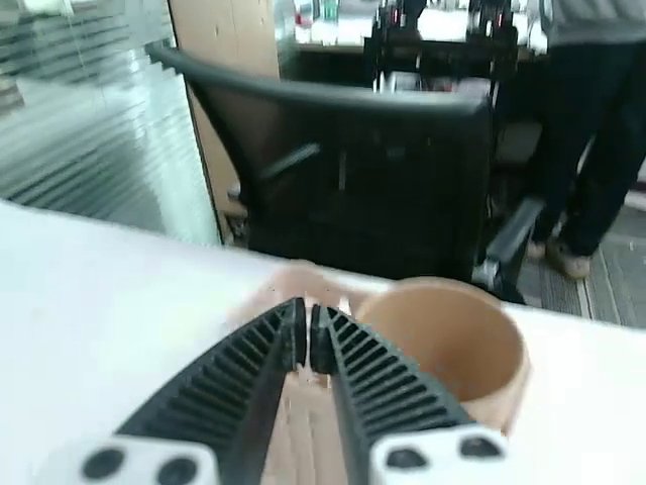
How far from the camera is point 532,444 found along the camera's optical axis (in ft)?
1.153

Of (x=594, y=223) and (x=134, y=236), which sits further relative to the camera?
(x=594, y=223)

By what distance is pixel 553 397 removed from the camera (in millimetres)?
384

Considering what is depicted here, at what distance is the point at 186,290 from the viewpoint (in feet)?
1.579

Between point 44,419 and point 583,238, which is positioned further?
point 583,238

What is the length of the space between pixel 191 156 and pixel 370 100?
0.855m

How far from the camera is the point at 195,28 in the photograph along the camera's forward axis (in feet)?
3.743

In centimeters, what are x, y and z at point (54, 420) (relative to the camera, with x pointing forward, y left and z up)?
(35.8, 21.8, -14.0)

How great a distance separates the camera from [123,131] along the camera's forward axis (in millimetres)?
1020

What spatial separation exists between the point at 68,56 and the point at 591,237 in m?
1.491

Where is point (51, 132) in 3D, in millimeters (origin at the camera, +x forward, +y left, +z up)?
(863, 528, 208)

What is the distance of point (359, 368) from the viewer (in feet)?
0.332

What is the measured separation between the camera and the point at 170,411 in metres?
0.086

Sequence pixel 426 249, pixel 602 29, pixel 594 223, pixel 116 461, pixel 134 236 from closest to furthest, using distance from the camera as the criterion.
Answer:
pixel 116 461 < pixel 134 236 < pixel 426 249 < pixel 602 29 < pixel 594 223

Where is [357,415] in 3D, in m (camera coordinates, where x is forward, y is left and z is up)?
(0.088, -0.005, -0.033)

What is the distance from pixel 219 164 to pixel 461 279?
2.807 feet

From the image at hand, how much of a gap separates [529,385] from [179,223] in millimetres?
1052

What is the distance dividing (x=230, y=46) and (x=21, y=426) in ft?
3.825

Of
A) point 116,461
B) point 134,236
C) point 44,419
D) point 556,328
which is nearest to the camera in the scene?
point 116,461

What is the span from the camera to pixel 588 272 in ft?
5.128

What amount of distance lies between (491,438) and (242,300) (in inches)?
16.19

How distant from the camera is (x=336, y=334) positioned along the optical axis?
4.55 inches

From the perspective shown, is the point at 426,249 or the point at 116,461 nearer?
the point at 116,461
